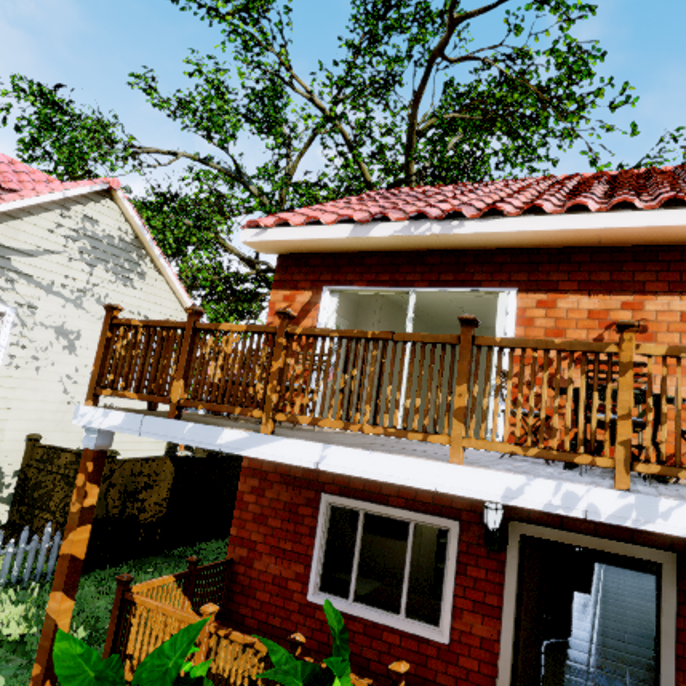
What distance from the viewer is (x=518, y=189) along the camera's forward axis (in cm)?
832

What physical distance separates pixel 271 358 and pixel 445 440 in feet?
5.79

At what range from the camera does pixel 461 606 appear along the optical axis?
6297mm

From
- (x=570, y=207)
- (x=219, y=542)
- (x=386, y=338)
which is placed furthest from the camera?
(x=219, y=542)

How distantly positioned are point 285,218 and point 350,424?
4516 millimetres

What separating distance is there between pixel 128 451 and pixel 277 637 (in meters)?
10.4

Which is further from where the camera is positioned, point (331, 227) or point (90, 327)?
point (90, 327)

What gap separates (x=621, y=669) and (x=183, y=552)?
10.1 meters

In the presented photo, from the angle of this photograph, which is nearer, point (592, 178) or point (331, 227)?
point (331, 227)

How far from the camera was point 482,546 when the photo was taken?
20.6 ft

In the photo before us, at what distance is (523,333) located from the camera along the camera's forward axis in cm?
646

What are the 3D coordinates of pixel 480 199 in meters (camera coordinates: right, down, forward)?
(2.04, -2.13, 7.27)

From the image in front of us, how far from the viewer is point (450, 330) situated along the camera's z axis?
13523mm

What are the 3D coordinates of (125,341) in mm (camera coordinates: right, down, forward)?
(-2269, -41, 5626)

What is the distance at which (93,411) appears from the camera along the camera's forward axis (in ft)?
18.1

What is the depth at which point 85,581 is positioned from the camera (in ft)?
36.2

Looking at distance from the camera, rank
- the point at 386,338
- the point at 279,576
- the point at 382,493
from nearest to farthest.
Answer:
the point at 386,338 → the point at 382,493 → the point at 279,576

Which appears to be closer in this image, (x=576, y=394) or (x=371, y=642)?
(x=576, y=394)

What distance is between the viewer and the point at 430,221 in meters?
6.69

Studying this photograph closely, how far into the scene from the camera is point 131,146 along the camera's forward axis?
3333cm

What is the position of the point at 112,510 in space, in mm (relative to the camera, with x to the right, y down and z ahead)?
(-5117, 3728, 12245)

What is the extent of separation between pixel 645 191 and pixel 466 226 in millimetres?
2632

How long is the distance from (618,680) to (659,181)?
7.18 meters
